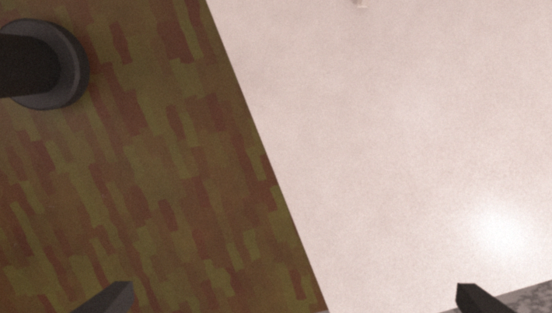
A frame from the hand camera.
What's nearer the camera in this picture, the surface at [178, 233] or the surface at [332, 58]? The surface at [332, 58] is the nearer one.
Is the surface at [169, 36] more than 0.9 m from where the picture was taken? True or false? false
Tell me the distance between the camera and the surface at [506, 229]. Roughly 0.407 m.
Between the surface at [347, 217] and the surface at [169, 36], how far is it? About 0.274 m, straight-line.
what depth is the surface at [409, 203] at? 0.408 m from the camera.
